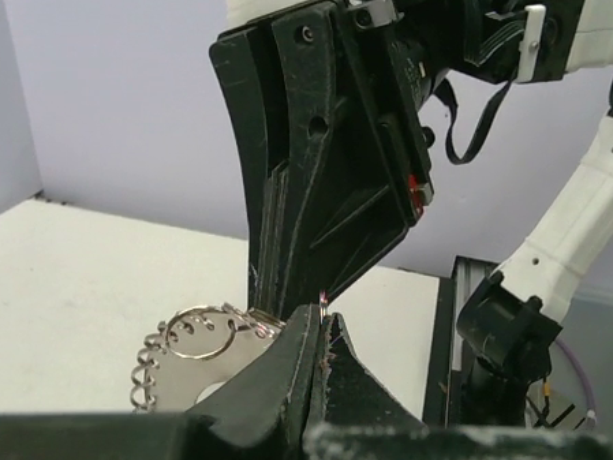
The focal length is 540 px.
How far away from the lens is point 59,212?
0.909m

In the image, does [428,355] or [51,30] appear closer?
[428,355]

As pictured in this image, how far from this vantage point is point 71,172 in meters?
0.976

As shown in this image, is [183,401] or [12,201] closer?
[183,401]

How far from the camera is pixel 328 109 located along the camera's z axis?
0.641 feet

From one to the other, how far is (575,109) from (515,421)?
0.412 meters

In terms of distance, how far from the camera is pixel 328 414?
7.6 centimetres

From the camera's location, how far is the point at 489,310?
50.8 centimetres

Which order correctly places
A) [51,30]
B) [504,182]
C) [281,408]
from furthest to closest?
1. [51,30]
2. [504,182]
3. [281,408]

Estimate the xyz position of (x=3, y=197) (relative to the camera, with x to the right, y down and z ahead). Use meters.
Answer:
(-0.499, -0.053, 0.912)

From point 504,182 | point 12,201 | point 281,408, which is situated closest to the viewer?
point 281,408

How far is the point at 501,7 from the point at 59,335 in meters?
0.582

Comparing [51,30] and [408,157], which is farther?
[51,30]

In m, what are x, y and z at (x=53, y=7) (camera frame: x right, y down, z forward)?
(-0.380, -0.335, 0.846)

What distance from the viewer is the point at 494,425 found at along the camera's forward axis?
0.535 meters

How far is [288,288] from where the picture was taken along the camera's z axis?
0.201 meters

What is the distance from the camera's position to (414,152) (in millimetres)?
226

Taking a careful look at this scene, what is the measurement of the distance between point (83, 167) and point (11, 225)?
0.164 m

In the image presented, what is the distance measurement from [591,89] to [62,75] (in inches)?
31.14

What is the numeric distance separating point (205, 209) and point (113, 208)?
0.182 meters

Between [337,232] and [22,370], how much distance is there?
514 mm

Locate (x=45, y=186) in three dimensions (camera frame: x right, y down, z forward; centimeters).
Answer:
(-47.4, -7.9, 100.8)

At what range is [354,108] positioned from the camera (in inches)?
8.16
